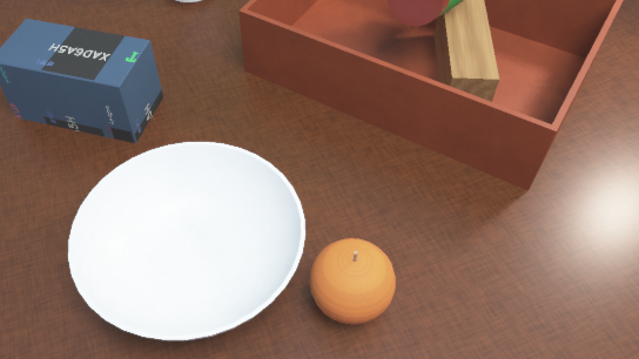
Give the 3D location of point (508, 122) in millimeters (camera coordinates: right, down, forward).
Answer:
(151, -46, 512)

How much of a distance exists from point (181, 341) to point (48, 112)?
26.8cm

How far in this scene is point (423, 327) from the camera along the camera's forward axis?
0.47 m

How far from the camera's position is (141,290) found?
473mm

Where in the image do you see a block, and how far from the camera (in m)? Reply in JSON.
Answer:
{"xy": [466, 49], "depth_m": 0.589}

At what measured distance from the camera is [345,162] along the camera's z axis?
22.33 inches

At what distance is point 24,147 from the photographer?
569 millimetres

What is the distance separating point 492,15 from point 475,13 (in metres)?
0.07

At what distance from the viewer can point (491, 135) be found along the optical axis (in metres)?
0.53

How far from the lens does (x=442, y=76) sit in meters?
0.61

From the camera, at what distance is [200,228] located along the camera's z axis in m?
0.51

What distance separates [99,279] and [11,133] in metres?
0.22

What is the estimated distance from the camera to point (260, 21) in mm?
579

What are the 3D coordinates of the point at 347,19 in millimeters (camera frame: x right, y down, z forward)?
(30, -178, 694)

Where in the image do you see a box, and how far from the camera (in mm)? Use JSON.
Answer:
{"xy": [79, 79], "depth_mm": 523}
